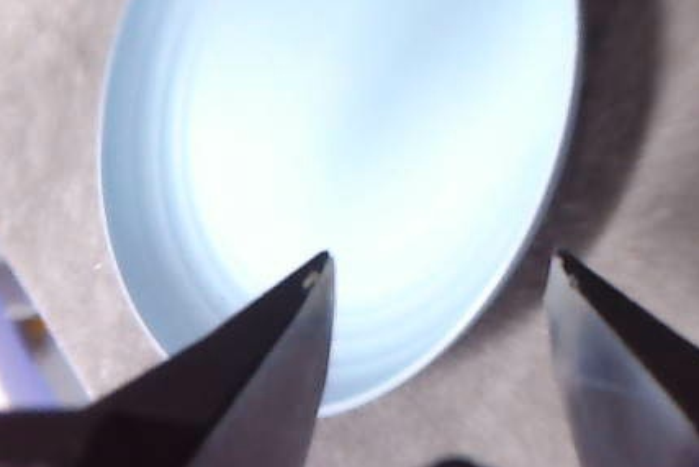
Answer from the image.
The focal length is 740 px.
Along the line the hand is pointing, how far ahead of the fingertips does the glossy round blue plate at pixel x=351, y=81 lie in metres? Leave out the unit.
0.123
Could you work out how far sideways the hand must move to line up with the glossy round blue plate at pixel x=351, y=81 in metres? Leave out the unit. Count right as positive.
-0.031
